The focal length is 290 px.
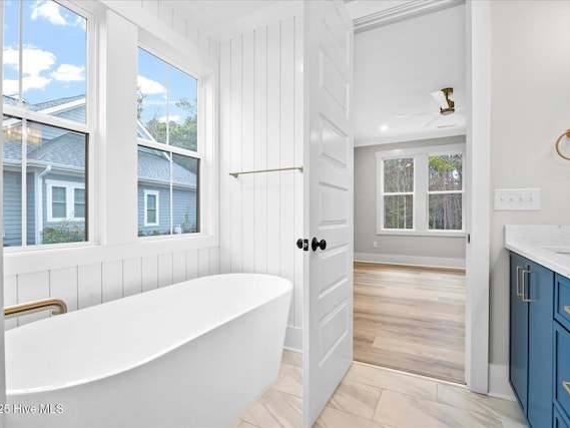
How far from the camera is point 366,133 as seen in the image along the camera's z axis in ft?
18.8

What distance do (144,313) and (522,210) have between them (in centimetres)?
231

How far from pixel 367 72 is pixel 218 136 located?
1925 mm

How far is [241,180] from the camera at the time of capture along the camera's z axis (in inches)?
103

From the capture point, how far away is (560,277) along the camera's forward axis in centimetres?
99

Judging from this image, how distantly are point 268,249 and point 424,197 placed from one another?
441 cm

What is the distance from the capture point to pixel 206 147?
2.69 m

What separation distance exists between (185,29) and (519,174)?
2.60 metres

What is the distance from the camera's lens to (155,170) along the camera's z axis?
91.8 inches

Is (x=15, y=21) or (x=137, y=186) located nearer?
(x=15, y=21)

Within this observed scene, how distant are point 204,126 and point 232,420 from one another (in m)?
2.25

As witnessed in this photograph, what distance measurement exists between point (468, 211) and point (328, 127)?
3.29 feet

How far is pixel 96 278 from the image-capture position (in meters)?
1.81

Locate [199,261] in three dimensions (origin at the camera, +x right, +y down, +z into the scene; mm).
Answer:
(-734, 407, 2537)

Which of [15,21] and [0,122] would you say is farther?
[15,21]

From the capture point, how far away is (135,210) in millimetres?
2020

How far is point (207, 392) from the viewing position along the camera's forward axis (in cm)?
127

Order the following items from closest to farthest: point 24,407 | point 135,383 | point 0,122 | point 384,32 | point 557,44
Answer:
point 0,122, point 24,407, point 135,383, point 557,44, point 384,32

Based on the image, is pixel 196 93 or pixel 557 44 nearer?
pixel 557 44

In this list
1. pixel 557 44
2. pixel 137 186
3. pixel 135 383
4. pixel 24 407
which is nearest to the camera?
pixel 24 407

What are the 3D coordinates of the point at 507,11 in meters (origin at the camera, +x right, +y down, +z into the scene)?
(1.26, -1.15, 1.61)

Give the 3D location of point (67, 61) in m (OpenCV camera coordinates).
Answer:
(-1.30, -0.91, 1.79)

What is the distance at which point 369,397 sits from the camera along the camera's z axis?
1.67 meters
